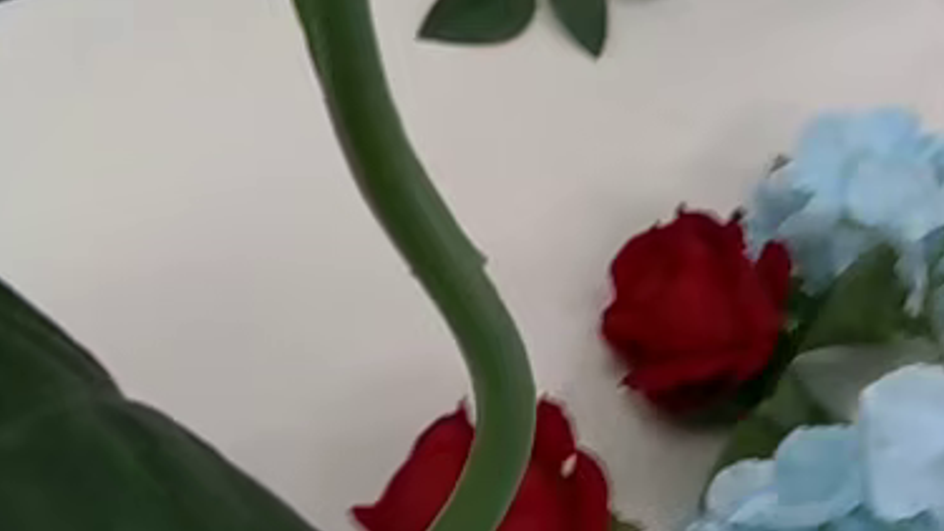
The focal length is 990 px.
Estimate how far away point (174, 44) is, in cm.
47.0
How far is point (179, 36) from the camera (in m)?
0.473
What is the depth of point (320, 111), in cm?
46.2
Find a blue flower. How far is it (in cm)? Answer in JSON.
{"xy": [842, 190], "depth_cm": 39.1}
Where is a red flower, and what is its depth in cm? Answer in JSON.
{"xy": [691, 313], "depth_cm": 37.6}
